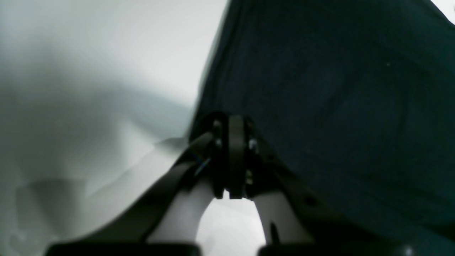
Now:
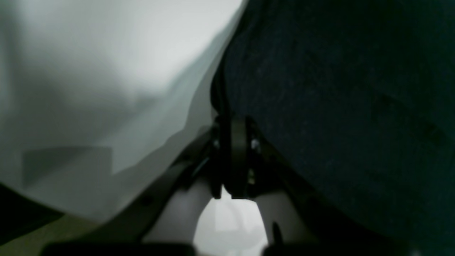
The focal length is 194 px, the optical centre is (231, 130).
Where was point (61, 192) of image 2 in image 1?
out of view
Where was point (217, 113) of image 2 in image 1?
hidden
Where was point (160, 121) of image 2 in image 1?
[115, 205]
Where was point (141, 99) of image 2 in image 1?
[98, 190]
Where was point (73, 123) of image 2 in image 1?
[43, 218]
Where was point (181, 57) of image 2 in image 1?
[128, 151]
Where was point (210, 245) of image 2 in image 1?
out of view
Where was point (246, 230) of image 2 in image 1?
out of view
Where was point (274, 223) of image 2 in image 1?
on the gripper
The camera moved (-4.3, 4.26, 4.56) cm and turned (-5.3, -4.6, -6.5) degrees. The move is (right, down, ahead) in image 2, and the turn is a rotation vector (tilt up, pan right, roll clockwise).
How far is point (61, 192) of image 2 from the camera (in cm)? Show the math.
In image 1: out of view, so can't triangulate
Depth ≈ 11.9 cm
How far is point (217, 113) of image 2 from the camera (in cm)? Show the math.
In image 1: hidden, so can't triangulate
Depth ≈ 13.1 cm
